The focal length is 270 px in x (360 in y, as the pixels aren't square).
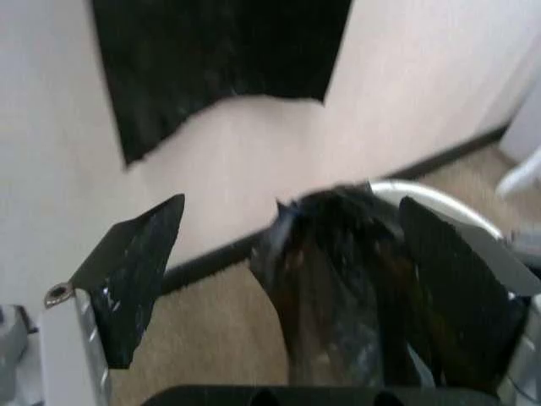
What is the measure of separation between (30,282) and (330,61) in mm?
508

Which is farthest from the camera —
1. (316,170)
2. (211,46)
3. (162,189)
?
(316,170)

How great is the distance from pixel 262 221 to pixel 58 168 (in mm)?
361

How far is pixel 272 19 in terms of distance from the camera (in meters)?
0.34

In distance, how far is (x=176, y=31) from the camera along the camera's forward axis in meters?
0.28

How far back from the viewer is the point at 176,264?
0.54m

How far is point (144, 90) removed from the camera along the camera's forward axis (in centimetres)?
27.0

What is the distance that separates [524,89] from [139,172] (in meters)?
1.11

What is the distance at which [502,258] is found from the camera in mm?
84

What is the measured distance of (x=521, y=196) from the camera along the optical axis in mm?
807

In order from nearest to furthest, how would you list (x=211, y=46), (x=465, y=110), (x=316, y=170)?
(x=211, y=46) < (x=316, y=170) < (x=465, y=110)

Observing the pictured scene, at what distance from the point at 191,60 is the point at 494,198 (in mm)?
895

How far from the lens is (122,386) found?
457 millimetres

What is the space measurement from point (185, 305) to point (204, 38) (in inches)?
15.18

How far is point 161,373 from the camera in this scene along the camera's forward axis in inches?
18.63

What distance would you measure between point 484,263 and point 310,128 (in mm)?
451

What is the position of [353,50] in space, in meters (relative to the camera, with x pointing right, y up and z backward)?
(0.144, 0.199, -0.467)

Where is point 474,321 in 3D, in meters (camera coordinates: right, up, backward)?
(0.064, -0.027, -0.086)

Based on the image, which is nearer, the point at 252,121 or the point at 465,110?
the point at 252,121

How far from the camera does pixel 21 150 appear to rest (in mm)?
316

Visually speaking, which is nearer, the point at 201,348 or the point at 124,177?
the point at 124,177

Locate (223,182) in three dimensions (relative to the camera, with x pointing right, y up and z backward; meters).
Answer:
(-0.081, 0.031, -0.486)

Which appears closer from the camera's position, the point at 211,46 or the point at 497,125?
the point at 211,46
